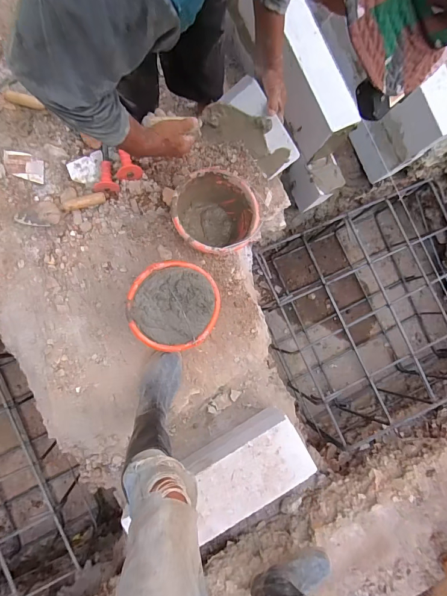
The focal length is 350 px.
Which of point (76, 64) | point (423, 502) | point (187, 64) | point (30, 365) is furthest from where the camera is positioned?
point (423, 502)

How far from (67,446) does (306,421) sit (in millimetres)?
1083

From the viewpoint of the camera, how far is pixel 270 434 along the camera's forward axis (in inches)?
42.83

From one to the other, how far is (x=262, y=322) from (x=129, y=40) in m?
0.86

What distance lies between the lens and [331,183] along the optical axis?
1162 mm

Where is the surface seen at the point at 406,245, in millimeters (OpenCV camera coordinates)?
(973, -277, 1865)

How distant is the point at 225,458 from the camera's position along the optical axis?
1.08 m

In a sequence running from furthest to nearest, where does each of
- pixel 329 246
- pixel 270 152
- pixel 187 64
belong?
pixel 329 246
pixel 187 64
pixel 270 152

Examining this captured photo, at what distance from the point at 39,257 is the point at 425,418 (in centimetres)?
166.9

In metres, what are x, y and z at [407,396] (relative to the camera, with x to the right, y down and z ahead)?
(0.908, 0.486, 1.729)

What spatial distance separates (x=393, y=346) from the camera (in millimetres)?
1891

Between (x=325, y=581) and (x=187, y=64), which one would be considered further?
(x=325, y=581)

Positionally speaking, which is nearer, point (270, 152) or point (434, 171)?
point (270, 152)

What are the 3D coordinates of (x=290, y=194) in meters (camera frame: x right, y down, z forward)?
(0.251, -0.390, 1.324)

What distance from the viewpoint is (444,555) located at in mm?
1157

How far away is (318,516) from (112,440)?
0.73 m

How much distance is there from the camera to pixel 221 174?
99.8 centimetres

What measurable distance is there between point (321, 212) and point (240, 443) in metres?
0.99

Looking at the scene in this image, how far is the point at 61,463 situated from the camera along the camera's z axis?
69.79 inches

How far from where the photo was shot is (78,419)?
42.58 inches

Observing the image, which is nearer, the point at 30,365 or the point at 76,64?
the point at 76,64

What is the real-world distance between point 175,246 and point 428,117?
0.83 m

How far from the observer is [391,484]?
1197mm
